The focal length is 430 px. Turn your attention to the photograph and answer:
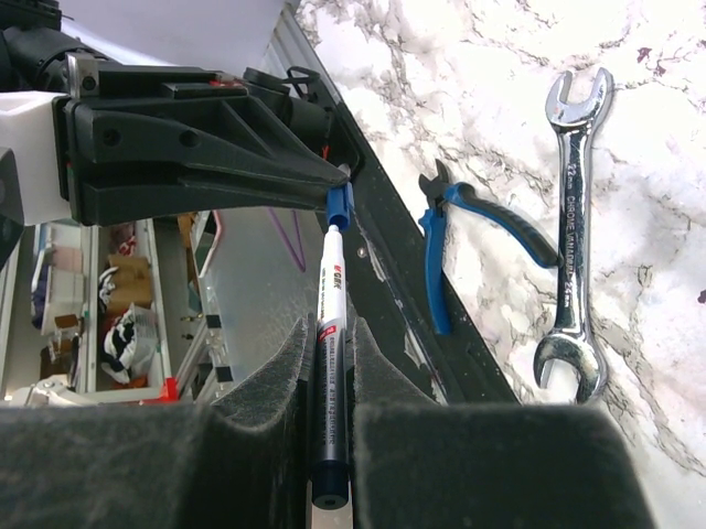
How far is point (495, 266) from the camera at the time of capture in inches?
13.49

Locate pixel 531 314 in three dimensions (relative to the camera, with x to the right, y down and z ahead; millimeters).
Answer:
(128, 34, 315)

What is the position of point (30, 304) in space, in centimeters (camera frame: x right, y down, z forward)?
(-160.2, 18.2, 209.8)

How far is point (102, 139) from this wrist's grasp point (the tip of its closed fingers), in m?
0.13

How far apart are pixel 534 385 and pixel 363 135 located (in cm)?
32.9

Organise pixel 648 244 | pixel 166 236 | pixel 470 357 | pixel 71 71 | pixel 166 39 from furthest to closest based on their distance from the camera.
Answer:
pixel 166 236, pixel 166 39, pixel 470 357, pixel 648 244, pixel 71 71

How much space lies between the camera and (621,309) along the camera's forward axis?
0.872ft

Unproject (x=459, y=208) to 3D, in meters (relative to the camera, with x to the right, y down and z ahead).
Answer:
(0.090, -0.051, 0.376)

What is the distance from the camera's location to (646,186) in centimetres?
25.8

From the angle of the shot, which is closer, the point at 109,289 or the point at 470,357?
the point at 470,357

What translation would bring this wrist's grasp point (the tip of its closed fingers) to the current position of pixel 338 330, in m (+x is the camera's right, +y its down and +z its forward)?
(0.000, 0.000, -0.012)

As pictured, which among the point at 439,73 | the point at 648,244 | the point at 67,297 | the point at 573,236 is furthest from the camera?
the point at 67,297

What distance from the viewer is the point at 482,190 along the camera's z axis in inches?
14.07

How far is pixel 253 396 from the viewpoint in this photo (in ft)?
0.27

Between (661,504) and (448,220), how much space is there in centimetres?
24.4

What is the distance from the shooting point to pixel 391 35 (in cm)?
46.8

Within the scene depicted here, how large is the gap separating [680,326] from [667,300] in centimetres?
1.6

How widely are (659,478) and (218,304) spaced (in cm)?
76.6

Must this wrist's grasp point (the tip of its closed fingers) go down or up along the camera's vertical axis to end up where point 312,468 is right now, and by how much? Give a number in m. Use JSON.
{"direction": "down", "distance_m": 0.024}

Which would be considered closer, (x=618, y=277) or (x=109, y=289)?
(x=618, y=277)

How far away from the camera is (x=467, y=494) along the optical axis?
0.097 feet

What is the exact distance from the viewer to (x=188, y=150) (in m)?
0.20

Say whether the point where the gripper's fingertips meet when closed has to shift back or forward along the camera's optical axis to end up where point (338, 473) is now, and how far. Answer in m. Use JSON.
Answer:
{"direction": "back", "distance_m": 0.058}

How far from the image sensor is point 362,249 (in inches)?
18.92

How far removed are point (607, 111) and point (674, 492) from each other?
231 mm

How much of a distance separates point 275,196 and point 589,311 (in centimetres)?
21.3

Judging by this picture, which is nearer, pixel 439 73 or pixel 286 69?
pixel 439 73
